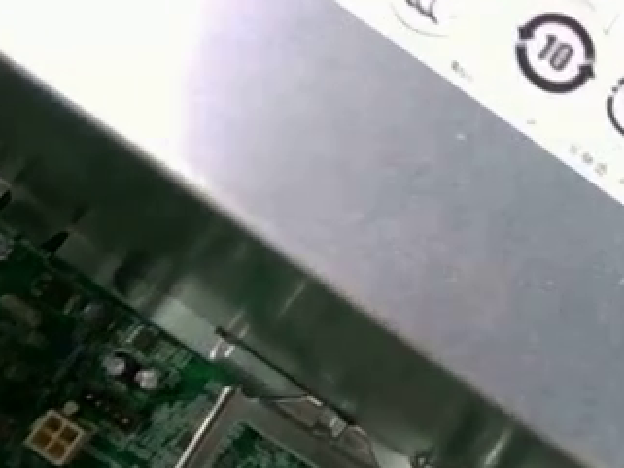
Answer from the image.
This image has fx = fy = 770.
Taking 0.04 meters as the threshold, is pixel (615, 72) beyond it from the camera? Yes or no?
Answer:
yes
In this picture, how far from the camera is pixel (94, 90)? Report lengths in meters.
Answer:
0.060 meters
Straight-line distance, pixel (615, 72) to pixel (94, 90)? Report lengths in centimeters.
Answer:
4.1 centimeters
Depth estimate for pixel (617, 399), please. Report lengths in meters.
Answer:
0.058 meters
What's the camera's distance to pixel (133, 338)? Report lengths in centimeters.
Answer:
19.4 centimeters
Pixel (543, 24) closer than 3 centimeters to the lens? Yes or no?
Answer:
no
